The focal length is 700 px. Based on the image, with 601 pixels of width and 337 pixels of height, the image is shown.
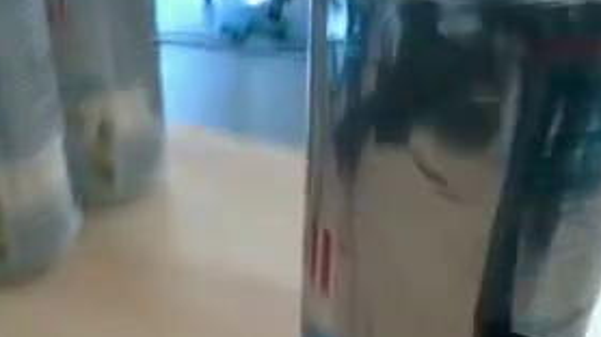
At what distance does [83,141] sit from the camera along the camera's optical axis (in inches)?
10.22

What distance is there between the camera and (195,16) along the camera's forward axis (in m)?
3.551

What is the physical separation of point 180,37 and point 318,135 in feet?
10.830

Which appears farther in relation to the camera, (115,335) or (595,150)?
(115,335)

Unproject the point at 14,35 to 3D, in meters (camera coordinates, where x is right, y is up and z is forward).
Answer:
(-0.085, 0.040, 0.202)

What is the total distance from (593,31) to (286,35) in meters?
3.281

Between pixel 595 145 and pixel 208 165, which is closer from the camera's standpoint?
pixel 595 145

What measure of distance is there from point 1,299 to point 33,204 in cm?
3.6

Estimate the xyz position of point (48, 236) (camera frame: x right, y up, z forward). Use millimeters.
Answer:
(-88, -23, 234)

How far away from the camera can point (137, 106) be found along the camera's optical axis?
26.7 centimetres

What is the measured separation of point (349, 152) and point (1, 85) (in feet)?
0.455

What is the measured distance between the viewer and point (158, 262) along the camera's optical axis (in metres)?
0.249

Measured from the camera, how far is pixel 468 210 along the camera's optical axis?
0.099 meters

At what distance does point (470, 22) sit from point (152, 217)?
205 mm

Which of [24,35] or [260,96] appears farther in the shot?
[260,96]

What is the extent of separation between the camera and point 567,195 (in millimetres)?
97

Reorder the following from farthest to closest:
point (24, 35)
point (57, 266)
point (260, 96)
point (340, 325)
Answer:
point (260, 96) → point (57, 266) → point (24, 35) → point (340, 325)

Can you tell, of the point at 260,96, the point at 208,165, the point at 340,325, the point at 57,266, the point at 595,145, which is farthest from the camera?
the point at 260,96

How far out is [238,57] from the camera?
121.94 inches

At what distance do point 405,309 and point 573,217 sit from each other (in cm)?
2.7

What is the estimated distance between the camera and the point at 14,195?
218 millimetres

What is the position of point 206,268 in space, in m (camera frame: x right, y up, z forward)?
(-0.034, -0.036, 0.248)

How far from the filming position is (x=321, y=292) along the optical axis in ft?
0.403
